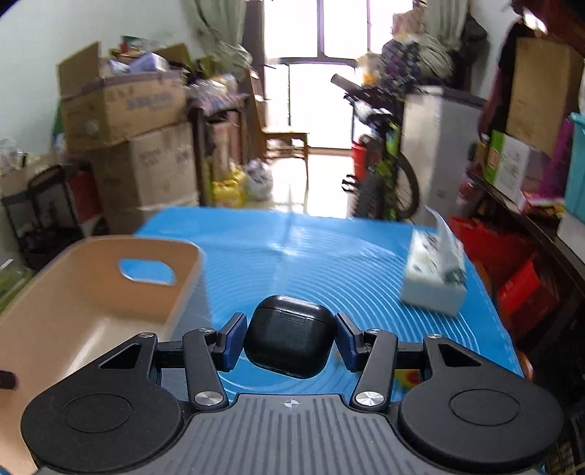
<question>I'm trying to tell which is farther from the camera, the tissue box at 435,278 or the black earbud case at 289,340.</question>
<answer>The tissue box</answer>
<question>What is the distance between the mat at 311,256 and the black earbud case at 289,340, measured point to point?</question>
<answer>About 33.5 cm</answer>
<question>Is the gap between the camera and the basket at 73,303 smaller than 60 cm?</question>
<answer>Yes</answer>
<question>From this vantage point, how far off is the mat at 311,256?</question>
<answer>About 44.3 cm</answer>
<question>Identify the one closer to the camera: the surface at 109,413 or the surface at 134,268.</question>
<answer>The surface at 109,413</answer>
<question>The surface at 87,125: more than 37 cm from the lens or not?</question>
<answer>Yes</answer>
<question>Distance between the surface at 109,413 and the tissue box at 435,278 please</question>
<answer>About 34.6 cm</answer>
